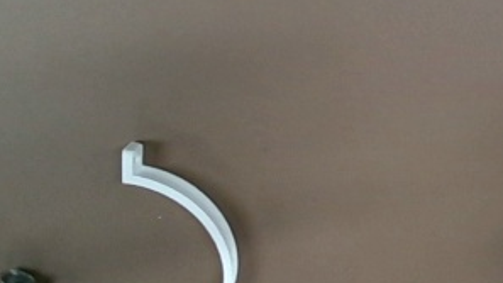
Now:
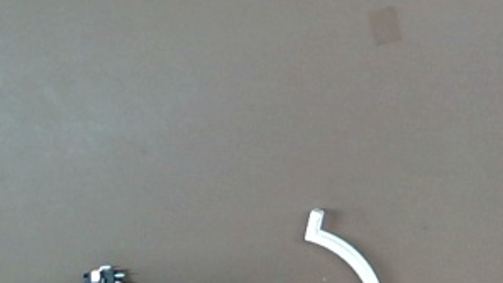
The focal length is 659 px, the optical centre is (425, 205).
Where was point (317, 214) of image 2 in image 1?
[131, 152]
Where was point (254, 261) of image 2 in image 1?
[73, 207]
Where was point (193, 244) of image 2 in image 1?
out of view
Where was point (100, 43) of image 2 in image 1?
out of view
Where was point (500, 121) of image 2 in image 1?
[332, 17]
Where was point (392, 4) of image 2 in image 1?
out of view
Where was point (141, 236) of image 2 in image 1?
out of view
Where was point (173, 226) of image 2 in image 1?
out of view
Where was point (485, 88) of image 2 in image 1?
out of view
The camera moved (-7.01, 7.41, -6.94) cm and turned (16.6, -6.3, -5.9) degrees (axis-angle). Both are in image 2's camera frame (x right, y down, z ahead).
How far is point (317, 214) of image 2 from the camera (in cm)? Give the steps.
Match in image 1: (131, 152)
Lens distortion: small
Corrected for the turn = (131, 152) rotated by (-16.6, 6.3, 5.9) degrees = (208, 317)
Disparity in x = 208 - 317 = -109 px
Pixels from centre = 208 - 425 = -217 px
Depth = (focal length * move right - pixels from centre * move ahead) / disparity = (659 * (-7.01) - (-217) * (-6.94)) / (-109) = (-4619.59 - 1505.98) / (-109) = -6125.57 / (-109) = 56.2 cm
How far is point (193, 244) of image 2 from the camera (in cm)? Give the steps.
Match in image 1: out of view, so can't triangulate
Depth ≈ 57.9 cm
